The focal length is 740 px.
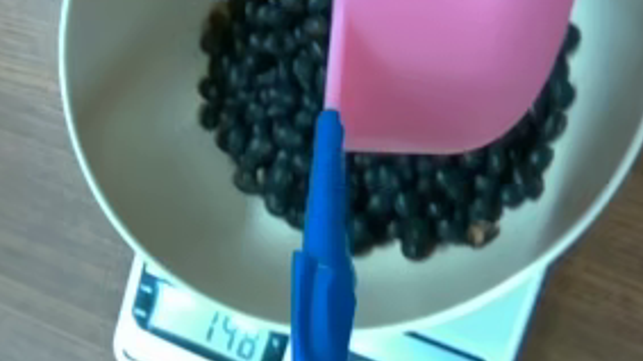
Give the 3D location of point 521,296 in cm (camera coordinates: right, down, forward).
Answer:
(6.9, 4.0, 25.5)

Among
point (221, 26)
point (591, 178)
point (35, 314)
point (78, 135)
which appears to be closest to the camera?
point (591, 178)

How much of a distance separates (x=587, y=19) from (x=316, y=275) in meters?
0.177

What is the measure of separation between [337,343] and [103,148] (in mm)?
161

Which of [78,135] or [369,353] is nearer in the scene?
[78,135]

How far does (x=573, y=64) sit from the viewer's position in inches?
9.20

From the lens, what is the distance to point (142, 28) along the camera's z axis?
0.803 ft

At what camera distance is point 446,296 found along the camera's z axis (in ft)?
0.652

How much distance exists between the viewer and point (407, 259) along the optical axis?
0.242m

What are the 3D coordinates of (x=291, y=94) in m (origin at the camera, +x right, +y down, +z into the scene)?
(-0.010, -0.029, 0.244)

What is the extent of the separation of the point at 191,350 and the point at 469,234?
127mm

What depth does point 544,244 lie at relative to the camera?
190 millimetres

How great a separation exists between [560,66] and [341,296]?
0.175 m

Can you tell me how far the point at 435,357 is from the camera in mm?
262

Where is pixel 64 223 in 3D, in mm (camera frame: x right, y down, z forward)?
(-118, 20, 335)

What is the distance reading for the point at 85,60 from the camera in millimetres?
225

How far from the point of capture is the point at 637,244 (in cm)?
26.7

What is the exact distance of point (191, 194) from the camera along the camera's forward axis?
24.4 centimetres

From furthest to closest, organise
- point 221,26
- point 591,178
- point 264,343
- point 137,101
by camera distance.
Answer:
point 264,343, point 221,26, point 137,101, point 591,178

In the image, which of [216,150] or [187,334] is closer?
[216,150]

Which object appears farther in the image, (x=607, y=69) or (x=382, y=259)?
(x=382, y=259)

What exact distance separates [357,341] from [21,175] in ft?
0.594

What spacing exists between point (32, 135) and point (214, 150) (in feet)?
0.423
